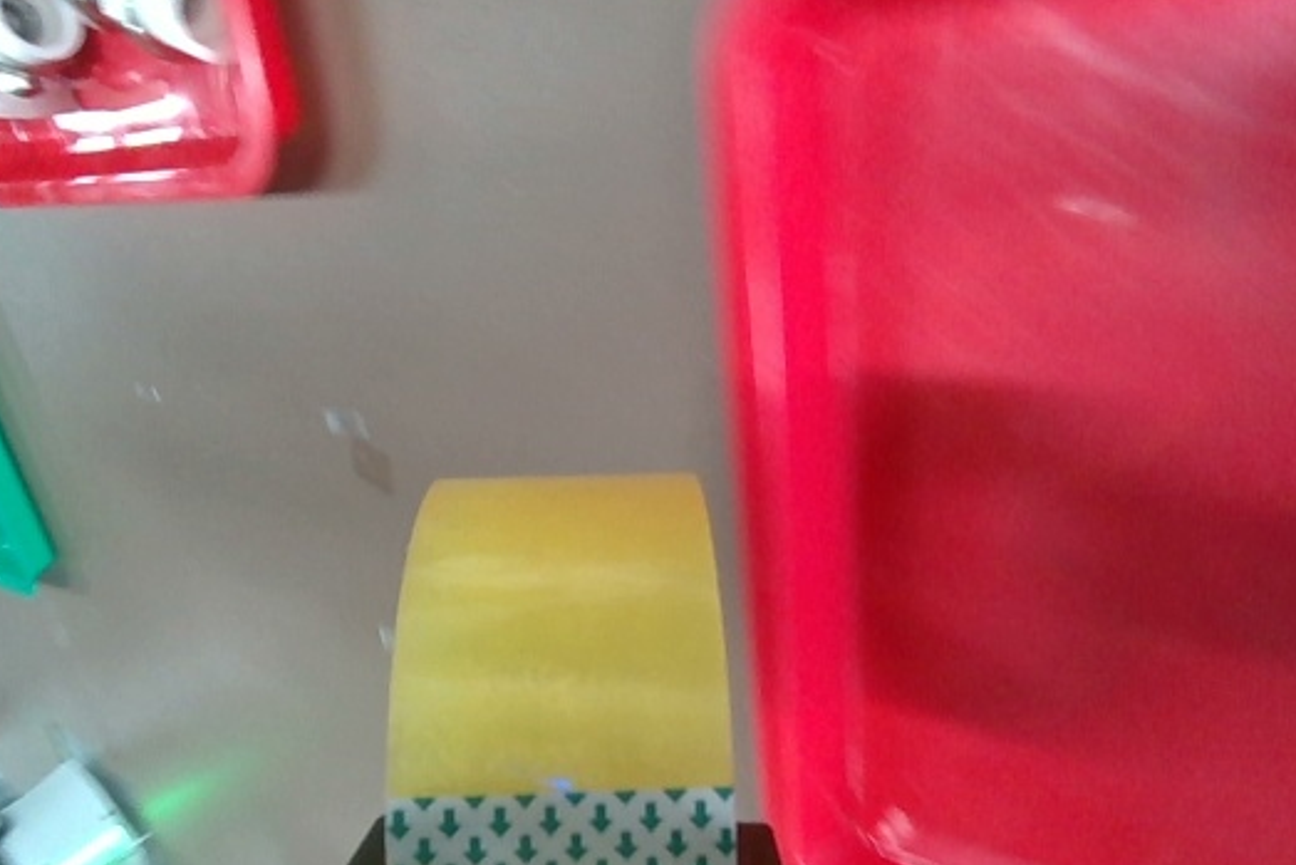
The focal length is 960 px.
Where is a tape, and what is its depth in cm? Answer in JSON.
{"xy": [563, 670], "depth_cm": 13.4}
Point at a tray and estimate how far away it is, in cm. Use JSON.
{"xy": [1133, 548], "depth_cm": 25.9}
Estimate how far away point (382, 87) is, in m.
0.366
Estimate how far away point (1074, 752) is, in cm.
29.6
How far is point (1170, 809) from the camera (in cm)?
28.4
